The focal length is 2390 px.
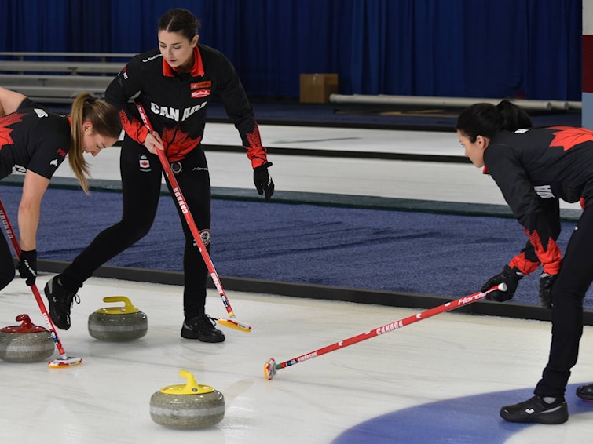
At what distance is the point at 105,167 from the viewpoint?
19779mm

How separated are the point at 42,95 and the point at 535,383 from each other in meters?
26.8

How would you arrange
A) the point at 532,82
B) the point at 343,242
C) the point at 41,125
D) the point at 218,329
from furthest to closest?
1. the point at 532,82
2. the point at 343,242
3. the point at 218,329
4. the point at 41,125

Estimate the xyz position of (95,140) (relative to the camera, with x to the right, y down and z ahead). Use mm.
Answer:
(-642, -260, 7625)

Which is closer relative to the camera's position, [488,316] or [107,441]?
[107,441]

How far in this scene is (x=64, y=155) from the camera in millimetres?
7538

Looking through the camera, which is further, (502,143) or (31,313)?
(31,313)

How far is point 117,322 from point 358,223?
5.44 meters

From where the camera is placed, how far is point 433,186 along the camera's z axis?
17058mm

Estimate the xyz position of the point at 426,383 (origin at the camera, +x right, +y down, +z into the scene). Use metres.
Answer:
(0.41, 0.51, 7.54)

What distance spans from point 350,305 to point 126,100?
1.74m

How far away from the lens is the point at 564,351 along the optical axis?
21.7 feet

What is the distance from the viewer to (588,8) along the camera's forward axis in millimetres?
17564

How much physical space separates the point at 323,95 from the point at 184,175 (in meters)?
24.9

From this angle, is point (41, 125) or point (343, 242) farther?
point (343, 242)

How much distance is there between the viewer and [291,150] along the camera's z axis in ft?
70.2

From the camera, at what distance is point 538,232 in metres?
6.47

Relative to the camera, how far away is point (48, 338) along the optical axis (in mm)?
8157

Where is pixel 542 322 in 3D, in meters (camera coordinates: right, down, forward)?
(0.95, 0.39, 9.26)

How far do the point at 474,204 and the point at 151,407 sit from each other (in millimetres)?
8770

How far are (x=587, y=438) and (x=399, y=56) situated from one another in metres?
26.4

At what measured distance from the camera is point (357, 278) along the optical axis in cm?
1091

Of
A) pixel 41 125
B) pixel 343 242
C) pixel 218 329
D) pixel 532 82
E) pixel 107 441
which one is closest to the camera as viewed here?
pixel 107 441
